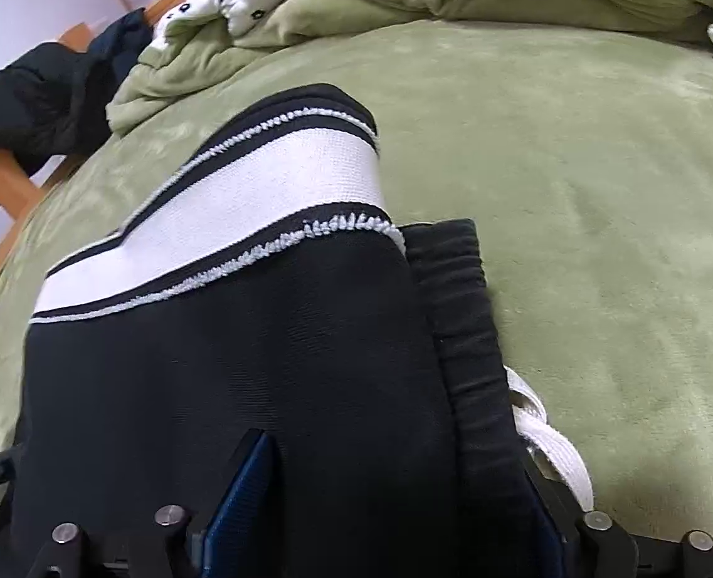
* **depth of the white drawstring (inches):** 3.9
* **sensor-to-surface at x=471, y=277 distance (inches):** 5.5
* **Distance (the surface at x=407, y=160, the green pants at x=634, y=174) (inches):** no green pants in this image
* **pixel of the gathered waistband:** x=465, y=341
* **real distance the pants at x=251, y=366 to the surface at x=247, y=459 (inches):** 1.8
* **measured depth of the surface at x=607, y=360 (inches):** 4.5
